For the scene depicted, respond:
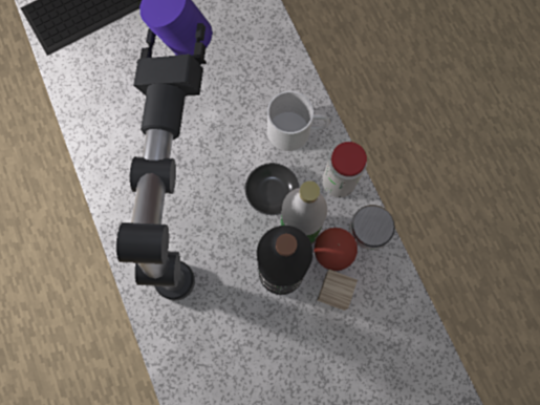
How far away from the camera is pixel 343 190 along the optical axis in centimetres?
108.9

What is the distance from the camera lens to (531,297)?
1820mm

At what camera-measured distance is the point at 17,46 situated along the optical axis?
2.03 m

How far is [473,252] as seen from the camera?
6.087 ft

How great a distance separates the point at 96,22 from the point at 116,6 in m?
0.06

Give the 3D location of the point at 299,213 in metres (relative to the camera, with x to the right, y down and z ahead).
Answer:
(0.047, 0.018, 0.908)

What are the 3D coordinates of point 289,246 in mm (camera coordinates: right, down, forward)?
(28, 62, 809)

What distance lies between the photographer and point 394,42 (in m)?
2.04

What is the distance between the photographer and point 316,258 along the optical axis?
108.4 cm

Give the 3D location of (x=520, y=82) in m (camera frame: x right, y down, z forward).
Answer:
(0.890, -0.426, 2.006)

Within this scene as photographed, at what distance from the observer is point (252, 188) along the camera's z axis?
1.14m

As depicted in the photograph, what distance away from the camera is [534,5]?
6.833 feet

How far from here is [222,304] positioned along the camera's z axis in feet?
3.59
